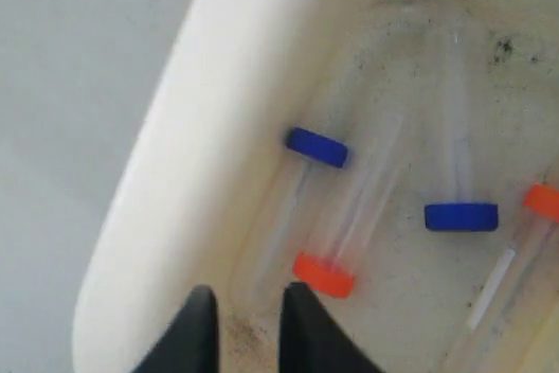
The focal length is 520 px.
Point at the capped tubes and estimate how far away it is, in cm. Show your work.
Location: (461, 215)
Opposite edges: (461, 12), (461, 230)
Apparent span = 230 − 12 = 218 px
Real span ≈ 11.8 cm
Distance = focal length × real span ÷ apparent span = 520 × 11.8 ÷ 218 = 28.1 cm
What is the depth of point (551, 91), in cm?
27.1
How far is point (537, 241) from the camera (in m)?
0.272
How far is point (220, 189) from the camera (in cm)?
26.4
